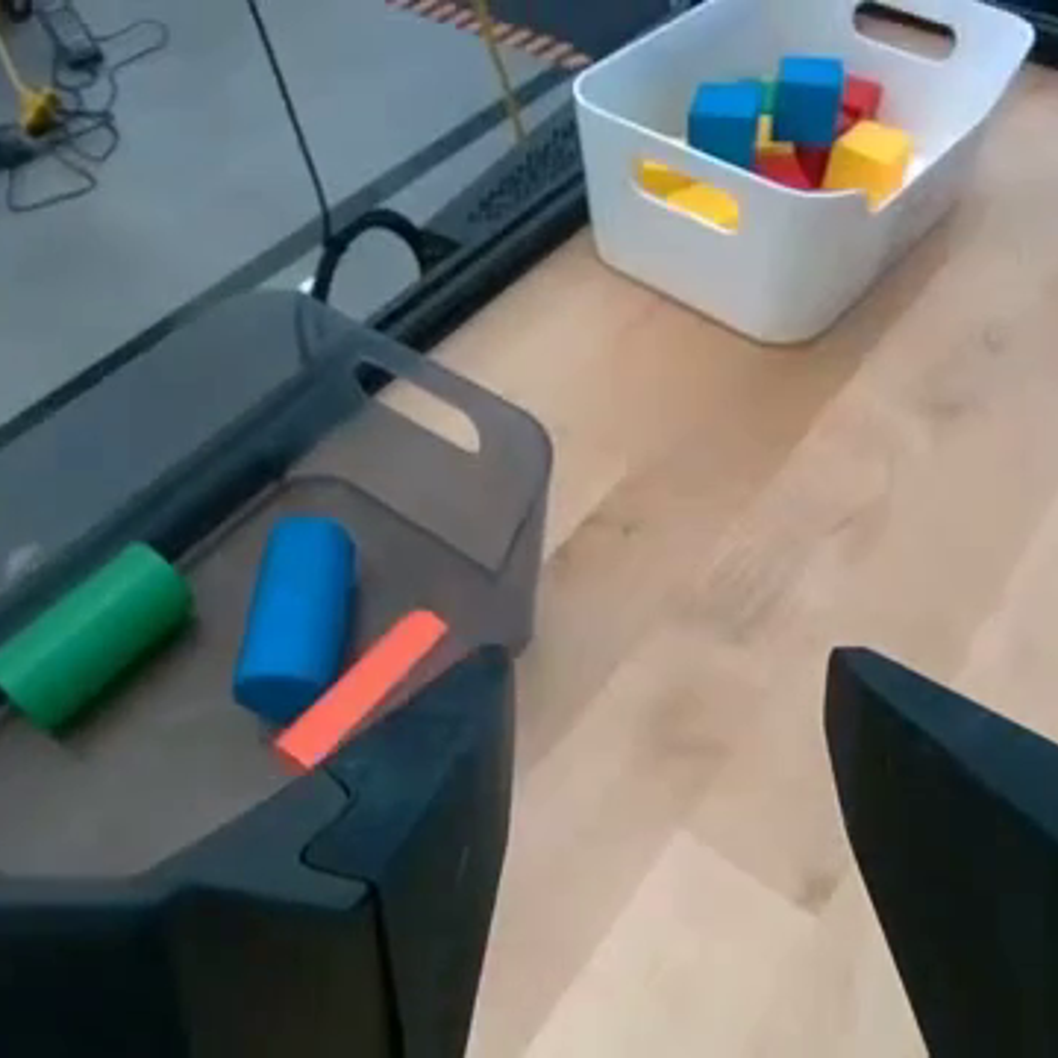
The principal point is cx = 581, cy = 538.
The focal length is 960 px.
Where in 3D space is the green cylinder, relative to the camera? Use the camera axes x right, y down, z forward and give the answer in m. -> (-0.156, 0.033, 0.298)
